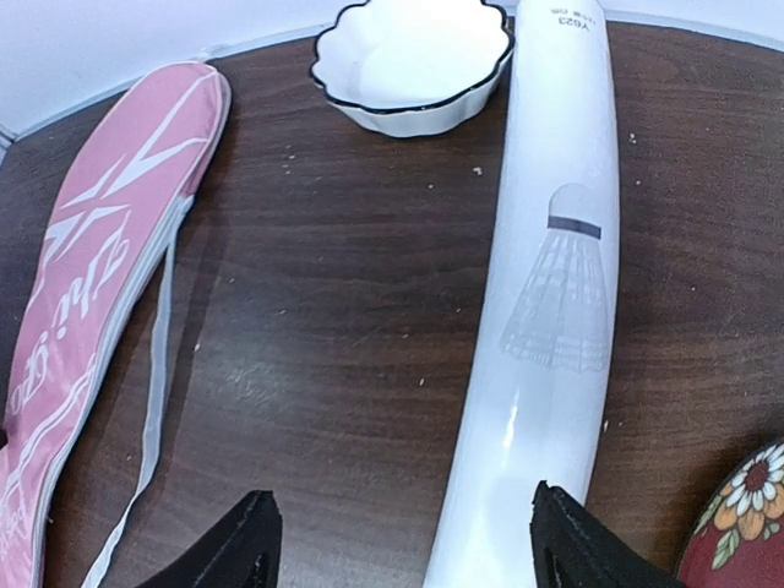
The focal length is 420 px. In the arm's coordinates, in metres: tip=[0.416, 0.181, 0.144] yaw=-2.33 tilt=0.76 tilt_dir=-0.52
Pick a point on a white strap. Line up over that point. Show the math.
White strap: at (159, 391)
Where the gripper would land: (447, 472)
Offset right in the picture: about -0.211 m
Offset up in the picture: about 0.038 m
Picture right, in the arm's axes = (cos(yaw), sin(yaw)) = (cos(-2.33), sin(-2.33)) = (-0.688, -0.725)
Picture up, in the arm's axes = (-sin(yaw), cos(yaw)) = (0.725, -0.688)
Move = offset right * picture right + offset up * picture up = -0.211 * (-0.688, -0.725) + 0.038 * (0.725, -0.688) = (0.173, 0.127) m
Target = tip + move = (0.416, 0.181) + (0.173, 0.127) = (0.589, 0.308) m
Distance to move = sqrt(0.173^2 + 0.127^2) = 0.215 m
Lined up before moving (within 0.02 m)? 0.215 >= 0.02, so no
